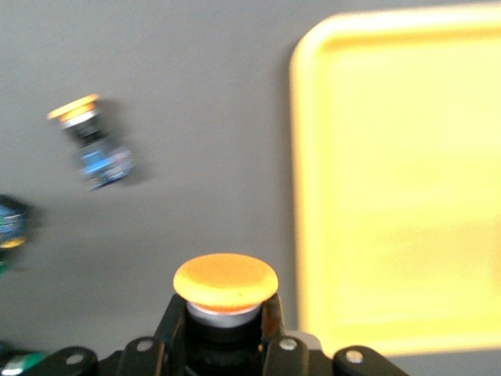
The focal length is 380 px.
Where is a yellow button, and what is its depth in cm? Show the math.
Position in the image: (225, 282)
Edges: (173, 283), (278, 283)
Size in the image = 278 - 173 = 105 px
True size ≈ 4.0 cm
Depth = focal length * true size / size in the image = 380 * 4.0 / 105 = 14.5 cm
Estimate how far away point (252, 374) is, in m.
0.141
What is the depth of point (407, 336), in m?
0.406
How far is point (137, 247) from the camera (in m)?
0.399
